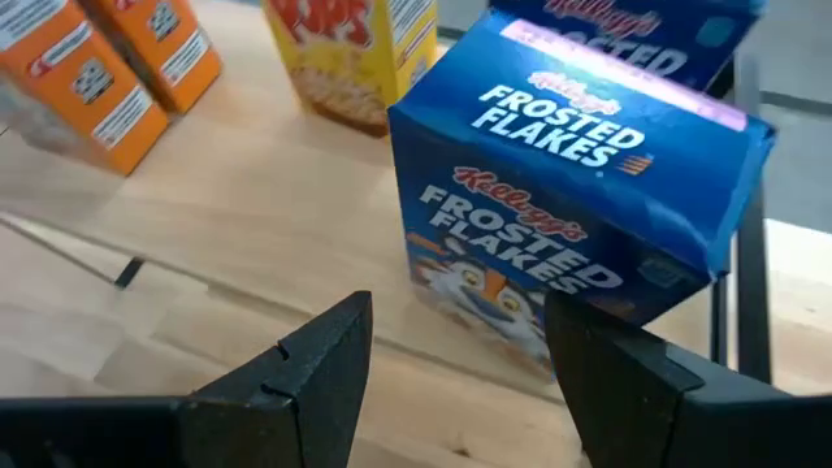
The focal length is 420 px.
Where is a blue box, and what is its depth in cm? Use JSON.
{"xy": [677, 38], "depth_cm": 11.8}
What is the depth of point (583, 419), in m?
0.09
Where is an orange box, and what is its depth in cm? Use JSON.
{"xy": [151, 27], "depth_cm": 21.4}
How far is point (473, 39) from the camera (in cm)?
9.6
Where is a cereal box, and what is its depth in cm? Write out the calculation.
Position in the image: (579, 169)
Edge pixels: (391, 137), (719, 273)
Size in the image = √((719 - 391)² + (273 - 137)²) = 355 px
Real size ≈ 6.9 cm
Depth = focal length × real size / size in the image = 420 × 6.9 / 355 = 8.2 cm
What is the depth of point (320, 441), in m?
0.07
